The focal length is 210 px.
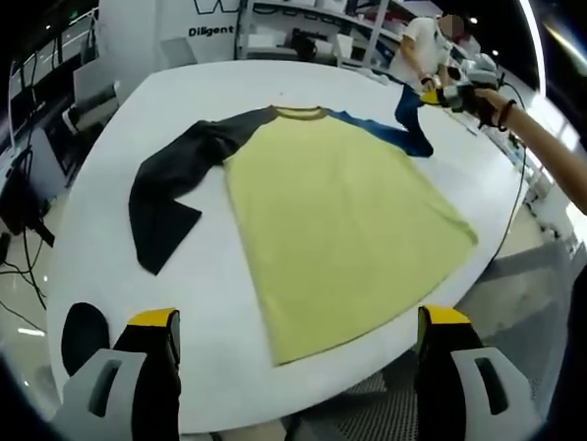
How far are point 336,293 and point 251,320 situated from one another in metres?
0.084

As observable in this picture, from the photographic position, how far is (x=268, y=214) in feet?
0.780

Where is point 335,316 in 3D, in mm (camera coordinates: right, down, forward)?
(39, 89, 177)

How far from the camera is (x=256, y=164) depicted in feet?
0.934

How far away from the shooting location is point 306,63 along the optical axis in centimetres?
90.8

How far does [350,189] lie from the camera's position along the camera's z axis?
28.4 cm

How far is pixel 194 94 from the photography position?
45.2 cm

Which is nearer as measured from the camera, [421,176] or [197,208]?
[197,208]

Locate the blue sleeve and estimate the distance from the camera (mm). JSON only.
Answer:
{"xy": [390, 130], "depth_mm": 453}

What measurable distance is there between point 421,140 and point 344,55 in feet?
7.407

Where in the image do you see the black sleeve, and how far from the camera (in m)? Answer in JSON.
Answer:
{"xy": [169, 194], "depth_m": 0.229}

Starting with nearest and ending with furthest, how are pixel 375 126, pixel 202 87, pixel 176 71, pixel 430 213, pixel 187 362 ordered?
pixel 187 362
pixel 430 213
pixel 375 126
pixel 202 87
pixel 176 71

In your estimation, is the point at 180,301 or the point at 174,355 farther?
the point at 180,301

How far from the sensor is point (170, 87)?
49.7cm

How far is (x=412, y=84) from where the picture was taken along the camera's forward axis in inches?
41.46

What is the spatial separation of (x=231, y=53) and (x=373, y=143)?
248.0cm

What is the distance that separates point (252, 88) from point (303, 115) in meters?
0.231

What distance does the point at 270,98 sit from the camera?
462 mm

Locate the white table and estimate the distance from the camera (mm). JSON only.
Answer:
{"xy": [213, 100], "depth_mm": 426}

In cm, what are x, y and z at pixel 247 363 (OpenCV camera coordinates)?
(-3.9, 11.9, 14.2)
